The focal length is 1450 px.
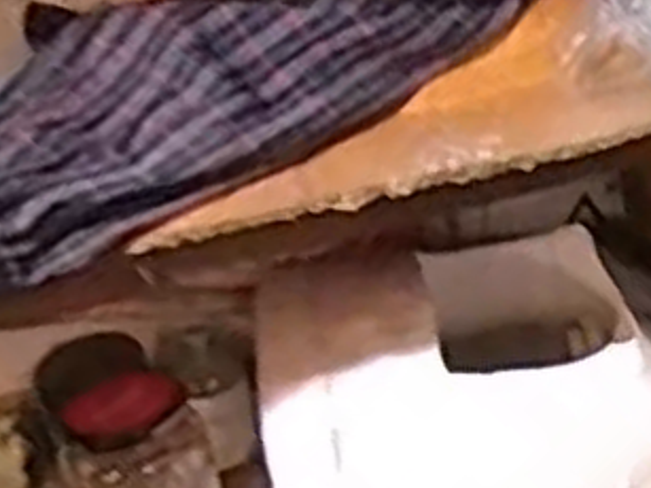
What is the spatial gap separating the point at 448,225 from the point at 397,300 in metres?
0.105

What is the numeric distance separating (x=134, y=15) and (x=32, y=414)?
35.0 cm

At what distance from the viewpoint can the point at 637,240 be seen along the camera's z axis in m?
1.004

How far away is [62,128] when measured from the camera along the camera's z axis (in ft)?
2.401

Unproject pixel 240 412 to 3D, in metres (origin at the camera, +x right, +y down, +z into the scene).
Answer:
(-0.054, 0.110, 0.978)

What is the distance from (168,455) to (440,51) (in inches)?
10.88

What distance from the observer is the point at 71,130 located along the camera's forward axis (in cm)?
73.3

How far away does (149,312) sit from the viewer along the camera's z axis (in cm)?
101.6

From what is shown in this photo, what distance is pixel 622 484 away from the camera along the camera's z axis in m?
0.865

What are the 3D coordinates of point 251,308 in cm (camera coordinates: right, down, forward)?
(-4.7, 4.2, 98.1)

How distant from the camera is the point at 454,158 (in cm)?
68.9

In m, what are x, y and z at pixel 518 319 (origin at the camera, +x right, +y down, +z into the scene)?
(0.131, 0.052, 0.986)

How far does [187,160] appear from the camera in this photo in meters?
0.726

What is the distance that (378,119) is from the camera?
0.781m

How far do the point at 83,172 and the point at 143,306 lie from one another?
0.303m

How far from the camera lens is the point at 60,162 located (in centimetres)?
71.8
